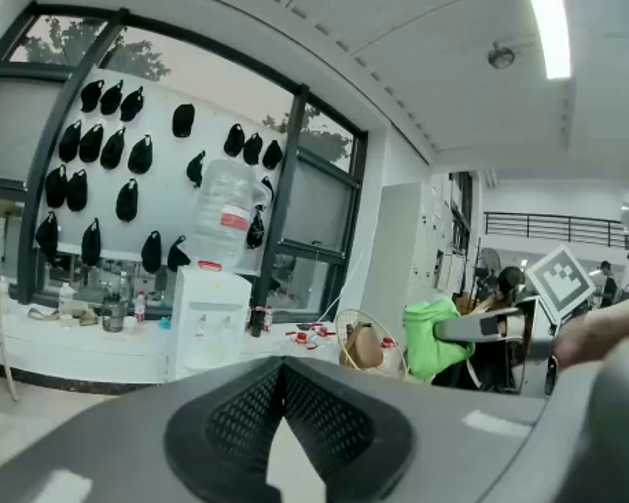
closer to camera: pixel x=381, y=245 or pixel x=223, y=333?
pixel x=223, y=333
How much farther from the camera is pixel x=449, y=150 than pixel x=230, y=315? In cm, please.
187 centimetres
Who's closer to the camera, pixel x=205, y=105 or pixel x=434, y=103?
pixel x=205, y=105
So how far away from us is pixel x=180, y=135 in this picture? In cm, please.
111 centimetres
distance from pixel x=230, y=315 to pixel x=434, y=103? In cm, please.
281 centimetres
